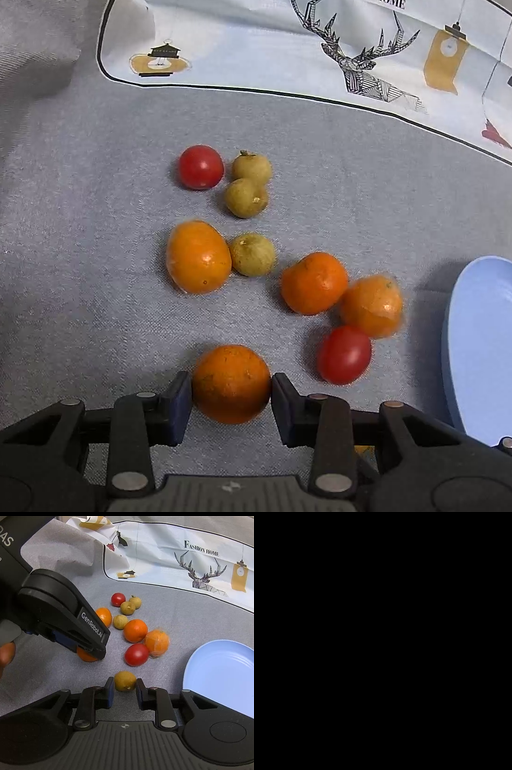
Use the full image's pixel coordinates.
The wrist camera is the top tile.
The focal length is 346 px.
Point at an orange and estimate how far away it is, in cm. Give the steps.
Pixel: (231, 384)
Edge pixels: (231, 344), (231, 424)
Apparent span = 424 - 344 = 80 px
Actual span ≈ 3.5 cm
Depth = focal length * actual span / apparent span = 346 * 3.5 / 80 = 15.1 cm
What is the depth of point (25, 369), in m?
0.161
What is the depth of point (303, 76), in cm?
32.5
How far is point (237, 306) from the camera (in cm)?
20.3
